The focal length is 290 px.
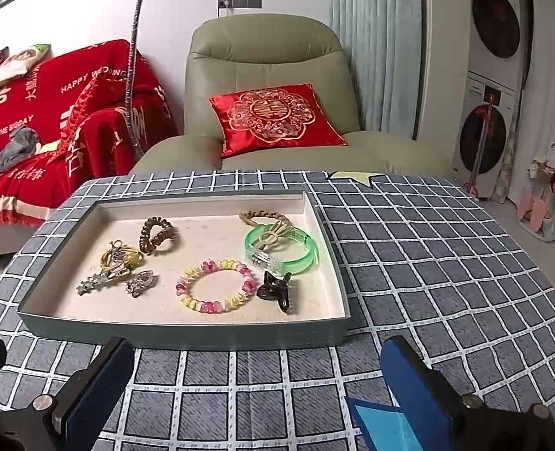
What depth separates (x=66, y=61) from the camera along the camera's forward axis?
1.11m

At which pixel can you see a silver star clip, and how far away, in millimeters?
(97, 282), 250 millimeters

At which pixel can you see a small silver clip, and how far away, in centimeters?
(140,284), 25.7 centimeters

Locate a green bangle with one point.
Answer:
[281, 248]

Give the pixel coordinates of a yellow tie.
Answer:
[120, 258]

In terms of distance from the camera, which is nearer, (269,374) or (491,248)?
(269,374)

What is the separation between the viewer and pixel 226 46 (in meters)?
1.12

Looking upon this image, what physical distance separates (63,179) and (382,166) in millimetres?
1052

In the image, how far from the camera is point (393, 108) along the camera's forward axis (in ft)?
3.68

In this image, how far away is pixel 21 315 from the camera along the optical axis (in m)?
0.18

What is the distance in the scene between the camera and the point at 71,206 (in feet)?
1.33

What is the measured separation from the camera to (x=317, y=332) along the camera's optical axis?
20.2cm

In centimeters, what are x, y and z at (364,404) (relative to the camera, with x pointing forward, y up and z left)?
(17.2, -12.3, -6.4)

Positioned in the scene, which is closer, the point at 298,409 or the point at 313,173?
the point at 298,409

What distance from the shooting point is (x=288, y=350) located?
0.21 metres

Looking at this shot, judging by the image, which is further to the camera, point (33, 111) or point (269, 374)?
point (33, 111)

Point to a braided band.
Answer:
(264, 217)

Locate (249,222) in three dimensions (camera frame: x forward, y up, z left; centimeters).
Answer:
(35.4, 0.4, 3.4)

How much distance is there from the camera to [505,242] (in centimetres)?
35.4

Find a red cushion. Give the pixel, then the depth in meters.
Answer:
(274,116), 0.966 meters

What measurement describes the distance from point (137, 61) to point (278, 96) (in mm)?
881

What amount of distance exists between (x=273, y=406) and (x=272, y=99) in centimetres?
103.6

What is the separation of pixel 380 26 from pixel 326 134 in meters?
0.65
